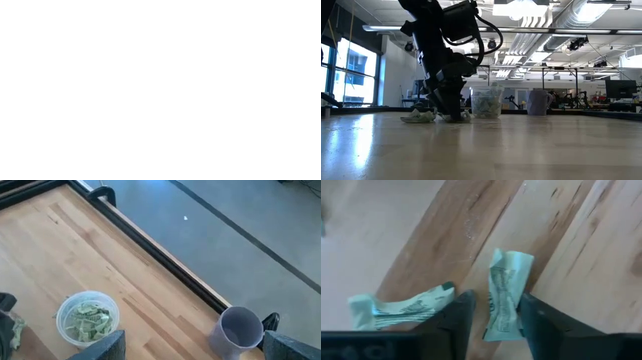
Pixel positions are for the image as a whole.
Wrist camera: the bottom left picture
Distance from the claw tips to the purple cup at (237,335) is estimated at 16.4 inches.
